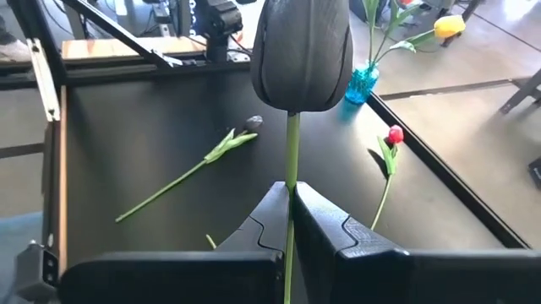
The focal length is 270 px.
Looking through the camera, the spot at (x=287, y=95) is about 3.7 inches away.
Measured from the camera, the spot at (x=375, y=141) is 25.7 inches away.
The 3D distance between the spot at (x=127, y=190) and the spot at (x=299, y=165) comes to 12.5 inches.
